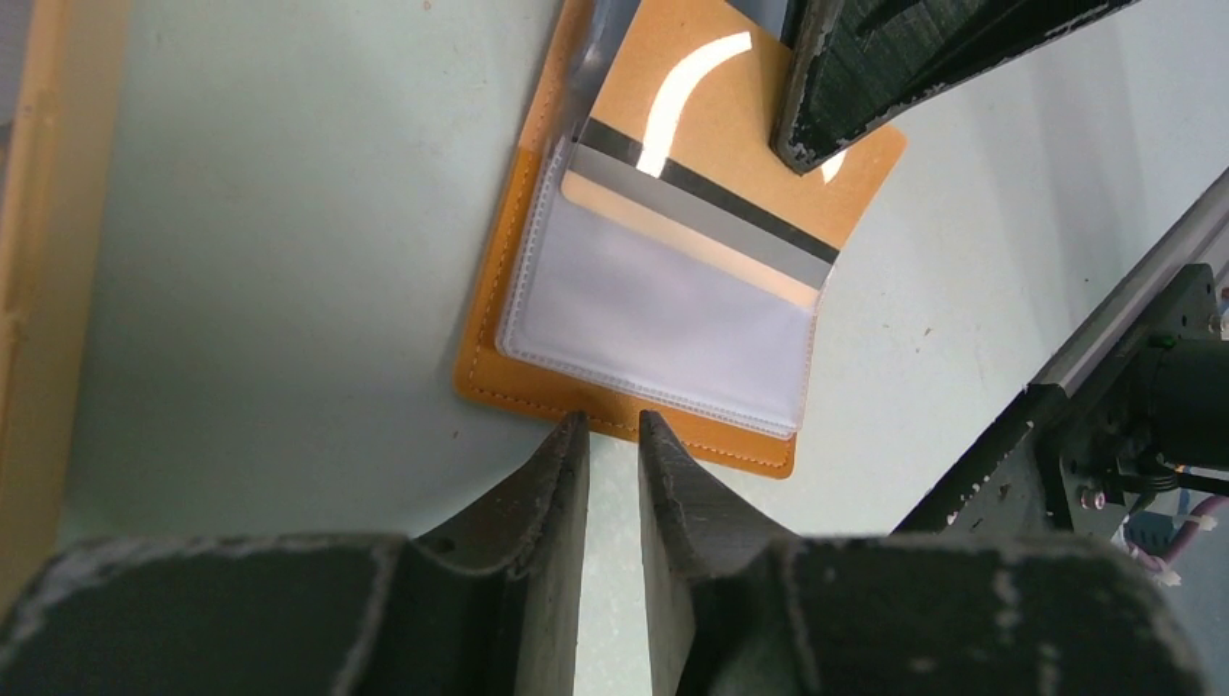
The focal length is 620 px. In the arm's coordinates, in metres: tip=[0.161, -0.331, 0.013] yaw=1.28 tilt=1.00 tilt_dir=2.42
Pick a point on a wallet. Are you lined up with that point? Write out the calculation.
Wallet: pixel (574, 347)
Spot straight below the gripper: (603, 423)
Gap right in the image ≈ -0.009 m
Gap up in the image ≈ 0.018 m
Image right, in the arm's axes = (cos(yaw), sin(yaw)) = (cos(1.28), sin(1.28)) = (0.287, 0.958)
Image up, in the arm's axes = (-sin(yaw), cos(yaw)) = (-0.958, 0.287)
Move = gap right × image right + gap up × image up = -0.009 × (0.287, 0.958) + 0.018 × (-0.958, 0.287) = (-0.020, -0.003) m
Target = tip + move = (0.161, -0.331) + (-0.020, -0.003) = (0.141, -0.334) m
Distance to move = √((-0.020)² + (-0.003)²) = 0.02022 m
Lined up (within 0.02 m)? 0.02022 ≥ 0.02, so no
